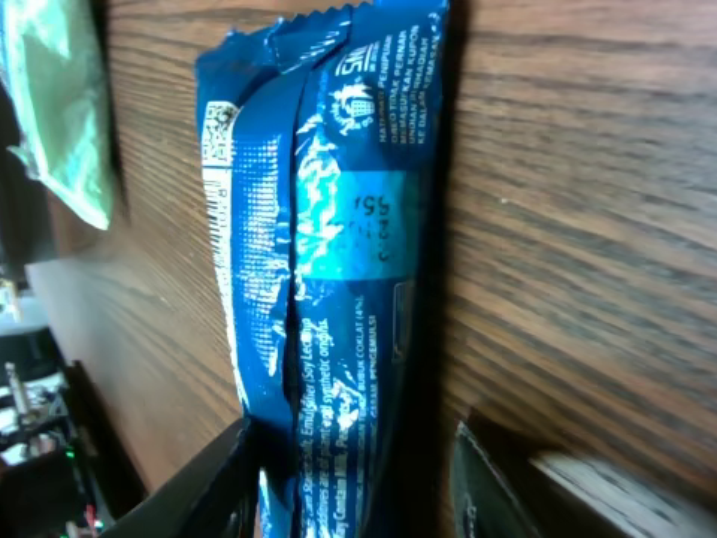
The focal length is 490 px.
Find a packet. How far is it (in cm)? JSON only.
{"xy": [320, 97], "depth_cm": 7.4}
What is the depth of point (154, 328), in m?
0.252
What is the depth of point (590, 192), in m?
0.068
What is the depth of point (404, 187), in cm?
7.6
